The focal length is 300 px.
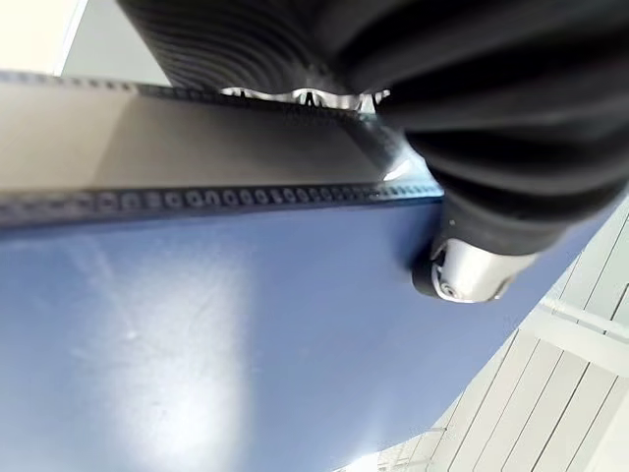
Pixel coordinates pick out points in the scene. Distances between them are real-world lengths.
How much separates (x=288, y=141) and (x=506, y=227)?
0.06m

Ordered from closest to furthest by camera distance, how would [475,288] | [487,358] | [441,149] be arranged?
[441,149] → [475,288] → [487,358]

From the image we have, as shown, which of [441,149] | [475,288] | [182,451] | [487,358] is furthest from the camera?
[487,358]

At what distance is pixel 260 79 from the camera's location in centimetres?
7.2

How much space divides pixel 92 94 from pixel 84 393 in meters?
0.07

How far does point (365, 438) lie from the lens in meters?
0.19

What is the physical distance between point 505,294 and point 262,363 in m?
0.11

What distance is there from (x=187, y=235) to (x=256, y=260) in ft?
0.05

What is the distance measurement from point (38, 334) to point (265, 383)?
6.6cm

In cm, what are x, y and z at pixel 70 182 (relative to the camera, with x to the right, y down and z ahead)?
(-4.8, -1.2, 5.6)

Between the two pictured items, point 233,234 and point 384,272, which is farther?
point 384,272

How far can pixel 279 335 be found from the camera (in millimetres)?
91

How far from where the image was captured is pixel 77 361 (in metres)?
0.07

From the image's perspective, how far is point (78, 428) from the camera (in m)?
0.08

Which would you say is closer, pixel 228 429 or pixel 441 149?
pixel 441 149

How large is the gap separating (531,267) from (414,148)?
0.10m

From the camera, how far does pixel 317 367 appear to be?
0.11 m

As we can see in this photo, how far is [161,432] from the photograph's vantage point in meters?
0.10

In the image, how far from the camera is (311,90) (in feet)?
0.26

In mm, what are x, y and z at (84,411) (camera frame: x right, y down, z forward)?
(-65, 45, 79)

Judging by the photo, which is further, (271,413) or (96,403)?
(271,413)

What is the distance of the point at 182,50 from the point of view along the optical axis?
6.5 cm

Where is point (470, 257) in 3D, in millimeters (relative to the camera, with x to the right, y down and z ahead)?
(39, 3, 79)
